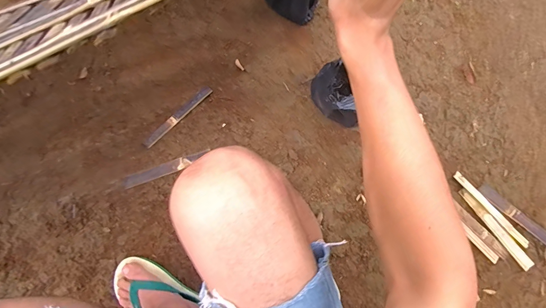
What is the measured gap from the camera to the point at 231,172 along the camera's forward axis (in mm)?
305

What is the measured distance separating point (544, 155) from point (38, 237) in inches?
46.89

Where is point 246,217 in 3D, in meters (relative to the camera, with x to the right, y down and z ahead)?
(-0.024, 0.058, 0.295)

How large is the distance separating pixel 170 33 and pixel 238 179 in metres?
0.704

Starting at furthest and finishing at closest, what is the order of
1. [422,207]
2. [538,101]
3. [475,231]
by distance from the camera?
[538,101], [475,231], [422,207]

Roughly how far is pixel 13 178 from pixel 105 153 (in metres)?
0.226

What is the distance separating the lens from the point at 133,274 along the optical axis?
2.230 ft

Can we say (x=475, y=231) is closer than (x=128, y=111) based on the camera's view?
Yes

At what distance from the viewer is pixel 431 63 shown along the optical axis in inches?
32.23

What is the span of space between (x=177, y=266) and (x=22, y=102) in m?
0.593

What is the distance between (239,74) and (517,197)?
72.3 centimetres

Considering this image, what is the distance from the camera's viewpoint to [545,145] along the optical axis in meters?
0.762

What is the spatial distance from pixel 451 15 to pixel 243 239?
2.845 feet

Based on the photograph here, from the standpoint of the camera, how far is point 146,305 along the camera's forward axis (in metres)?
0.628

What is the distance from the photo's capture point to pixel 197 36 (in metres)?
0.850

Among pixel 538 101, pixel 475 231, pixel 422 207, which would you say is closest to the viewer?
pixel 422 207

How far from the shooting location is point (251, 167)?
321 millimetres

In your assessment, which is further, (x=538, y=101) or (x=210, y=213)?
(x=538, y=101)

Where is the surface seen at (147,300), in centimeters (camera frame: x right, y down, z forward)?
(-25.0, 29.1, 63.6)

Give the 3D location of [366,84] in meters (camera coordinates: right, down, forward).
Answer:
(0.086, -0.064, 0.294)

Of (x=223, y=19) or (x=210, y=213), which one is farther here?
(x=223, y=19)

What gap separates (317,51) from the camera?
0.834 m

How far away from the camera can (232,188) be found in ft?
0.973
